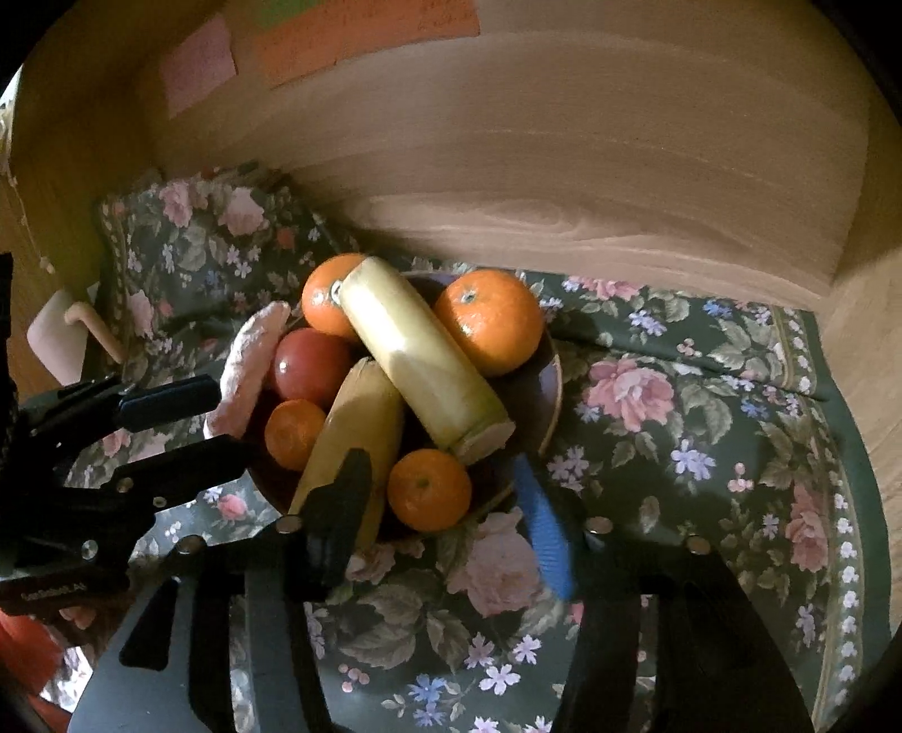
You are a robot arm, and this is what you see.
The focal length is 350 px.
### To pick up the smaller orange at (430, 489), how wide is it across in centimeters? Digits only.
3.3

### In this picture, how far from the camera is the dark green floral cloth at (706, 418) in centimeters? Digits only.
16.2

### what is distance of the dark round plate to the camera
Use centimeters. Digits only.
18.2

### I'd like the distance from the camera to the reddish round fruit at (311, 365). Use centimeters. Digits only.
17.9

